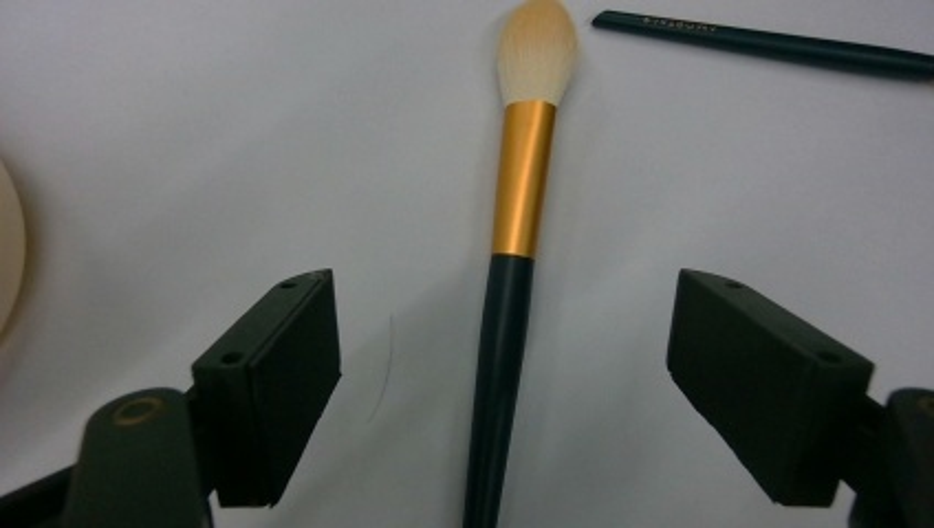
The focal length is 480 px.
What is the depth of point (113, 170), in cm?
14.9
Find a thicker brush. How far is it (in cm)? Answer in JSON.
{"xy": [540, 38], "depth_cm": 14.4}
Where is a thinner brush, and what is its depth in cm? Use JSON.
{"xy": [853, 58], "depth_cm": 15.4}
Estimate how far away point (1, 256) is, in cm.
12.6
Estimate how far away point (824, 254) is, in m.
0.149
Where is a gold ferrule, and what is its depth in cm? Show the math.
Location: (523, 148)
Edges: (513, 253), (531, 102)
Apparent span = √((531 - 513)² + (253 - 102)²) = 152 px
Real span ≈ 4.6 cm
Depth = focal length · real span / apparent span = 480 · 4.6 / 152 = 14.5 cm
